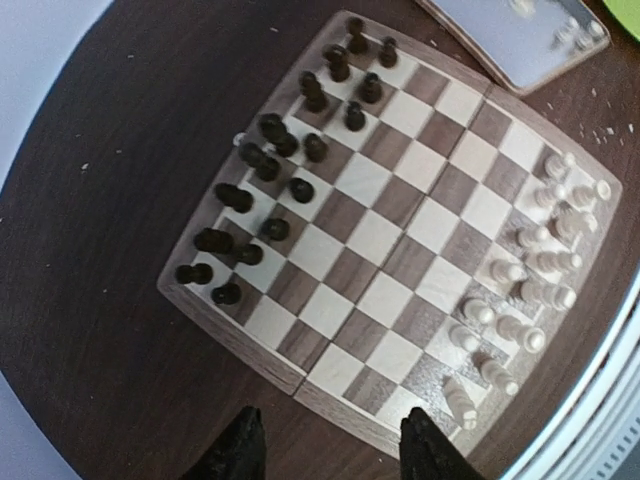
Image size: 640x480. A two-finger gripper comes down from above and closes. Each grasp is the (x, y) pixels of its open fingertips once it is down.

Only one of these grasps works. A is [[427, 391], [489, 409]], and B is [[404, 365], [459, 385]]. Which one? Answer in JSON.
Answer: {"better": "A", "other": "finger_hits_object"}

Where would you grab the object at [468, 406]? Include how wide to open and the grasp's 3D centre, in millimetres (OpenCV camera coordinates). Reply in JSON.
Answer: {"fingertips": [[437, 397], [479, 406]], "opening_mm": 33, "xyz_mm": [91, 107, 208]}

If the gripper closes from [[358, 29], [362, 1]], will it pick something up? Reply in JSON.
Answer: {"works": false, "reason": "misses"}

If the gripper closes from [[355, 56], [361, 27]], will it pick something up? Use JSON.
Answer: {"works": true}

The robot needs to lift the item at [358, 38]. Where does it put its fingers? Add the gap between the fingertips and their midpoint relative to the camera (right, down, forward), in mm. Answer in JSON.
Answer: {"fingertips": [[342, 37], [374, 42]], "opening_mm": 26, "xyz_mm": [23, -166, 231]}

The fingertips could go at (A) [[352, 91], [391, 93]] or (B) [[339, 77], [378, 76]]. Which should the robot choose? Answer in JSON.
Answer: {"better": "A", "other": "slips"}

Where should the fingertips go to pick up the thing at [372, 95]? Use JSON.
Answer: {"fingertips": [[357, 78], [386, 103]]}

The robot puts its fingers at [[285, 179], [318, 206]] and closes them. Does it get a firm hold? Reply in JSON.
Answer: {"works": true}

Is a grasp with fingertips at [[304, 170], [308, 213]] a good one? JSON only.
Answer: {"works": true}

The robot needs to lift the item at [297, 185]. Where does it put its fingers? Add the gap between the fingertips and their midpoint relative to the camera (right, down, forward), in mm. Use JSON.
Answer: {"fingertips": [[285, 211], [321, 173]], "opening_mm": 37, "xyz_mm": [-18, -40, 233]}

